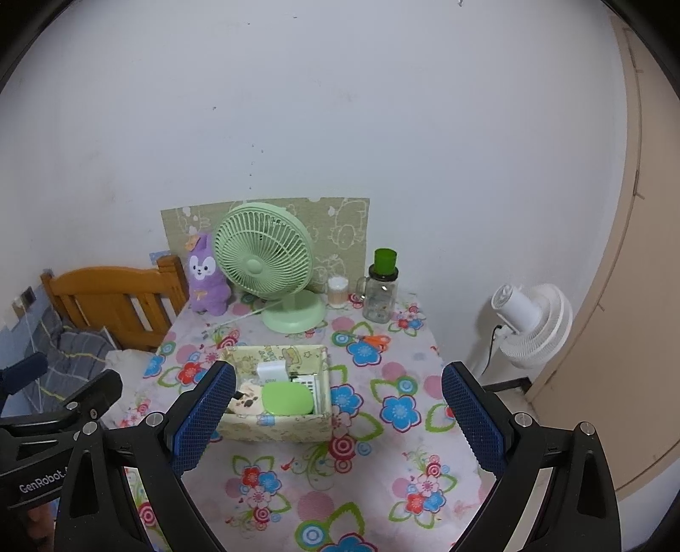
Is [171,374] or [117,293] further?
[117,293]

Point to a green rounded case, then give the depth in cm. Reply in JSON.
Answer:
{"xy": [285, 397], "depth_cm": 42.5}

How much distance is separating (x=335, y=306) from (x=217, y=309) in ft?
1.091

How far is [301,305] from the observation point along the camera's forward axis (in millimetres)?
694

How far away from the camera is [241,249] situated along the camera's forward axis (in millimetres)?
470

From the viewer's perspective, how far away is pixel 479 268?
2.501 feet

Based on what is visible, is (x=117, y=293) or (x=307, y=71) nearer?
(x=307, y=71)

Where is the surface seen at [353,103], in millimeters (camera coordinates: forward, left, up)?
(497, -35, 437)

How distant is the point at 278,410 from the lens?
0.400 metres

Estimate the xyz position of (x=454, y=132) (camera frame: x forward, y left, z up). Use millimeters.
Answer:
(529, -296, 404)

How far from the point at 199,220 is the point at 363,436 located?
0.674 metres

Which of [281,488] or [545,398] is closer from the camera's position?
[281,488]

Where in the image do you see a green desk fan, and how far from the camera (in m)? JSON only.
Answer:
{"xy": [265, 259], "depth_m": 0.475}

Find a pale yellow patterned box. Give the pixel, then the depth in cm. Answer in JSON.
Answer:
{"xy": [276, 423], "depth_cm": 34.5}

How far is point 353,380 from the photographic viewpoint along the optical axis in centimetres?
52.3

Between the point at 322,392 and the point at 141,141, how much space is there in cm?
79.0

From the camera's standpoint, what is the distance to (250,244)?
1.523ft

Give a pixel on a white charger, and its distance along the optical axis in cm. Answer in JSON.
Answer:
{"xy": [271, 372], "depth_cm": 46.0}

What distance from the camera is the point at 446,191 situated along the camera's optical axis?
625 mm

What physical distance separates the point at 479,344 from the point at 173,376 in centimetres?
108.0

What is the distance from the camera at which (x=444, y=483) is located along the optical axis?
12.82 inches
